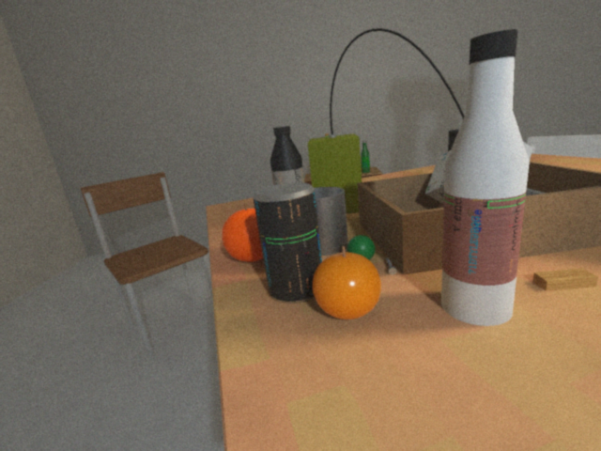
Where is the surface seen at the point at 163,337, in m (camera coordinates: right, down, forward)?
(-0.753, 0.619, 1.754)

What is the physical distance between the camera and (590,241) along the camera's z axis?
1.269 ft

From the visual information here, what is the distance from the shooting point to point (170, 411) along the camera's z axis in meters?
1.284

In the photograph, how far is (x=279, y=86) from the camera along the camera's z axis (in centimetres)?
255.8

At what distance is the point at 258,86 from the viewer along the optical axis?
256.9cm

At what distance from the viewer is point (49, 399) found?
1.418 m

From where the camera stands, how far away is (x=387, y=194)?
550mm

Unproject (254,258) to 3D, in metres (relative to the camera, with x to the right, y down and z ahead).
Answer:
(-0.064, 0.047, 0.448)

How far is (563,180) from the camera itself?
48.0 cm

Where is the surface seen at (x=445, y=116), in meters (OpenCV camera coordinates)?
(1.160, -0.867, 2.544)

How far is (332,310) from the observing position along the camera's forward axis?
0.291m

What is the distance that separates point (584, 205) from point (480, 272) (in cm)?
22.0

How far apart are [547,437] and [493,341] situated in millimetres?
83

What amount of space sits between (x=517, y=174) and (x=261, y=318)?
0.260 m

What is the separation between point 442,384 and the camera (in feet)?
0.743

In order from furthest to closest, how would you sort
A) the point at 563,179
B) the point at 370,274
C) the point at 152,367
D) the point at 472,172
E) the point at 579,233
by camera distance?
the point at 152,367 → the point at 563,179 → the point at 579,233 → the point at 370,274 → the point at 472,172

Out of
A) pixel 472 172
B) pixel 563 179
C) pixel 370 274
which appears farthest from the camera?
pixel 563 179

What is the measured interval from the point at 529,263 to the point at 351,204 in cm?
31.7

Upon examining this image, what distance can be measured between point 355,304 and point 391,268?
0.116m

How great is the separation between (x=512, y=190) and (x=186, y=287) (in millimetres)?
2317

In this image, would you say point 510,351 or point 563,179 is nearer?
point 510,351

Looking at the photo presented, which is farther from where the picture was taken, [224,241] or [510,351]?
[224,241]

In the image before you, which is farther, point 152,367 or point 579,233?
point 152,367
